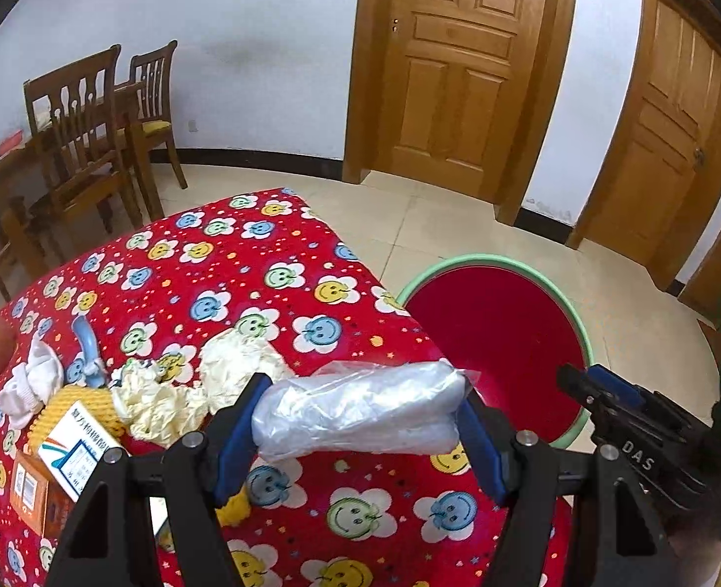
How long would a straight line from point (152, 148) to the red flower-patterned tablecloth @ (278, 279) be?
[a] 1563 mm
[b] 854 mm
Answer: a
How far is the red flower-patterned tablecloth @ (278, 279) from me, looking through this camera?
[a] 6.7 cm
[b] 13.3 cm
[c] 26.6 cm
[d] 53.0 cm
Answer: c
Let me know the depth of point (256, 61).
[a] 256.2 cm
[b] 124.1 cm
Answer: b
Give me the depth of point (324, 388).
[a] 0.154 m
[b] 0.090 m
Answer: b
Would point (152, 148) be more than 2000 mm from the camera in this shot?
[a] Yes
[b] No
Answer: b
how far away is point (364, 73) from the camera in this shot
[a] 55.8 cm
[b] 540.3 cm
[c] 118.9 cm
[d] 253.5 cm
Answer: c
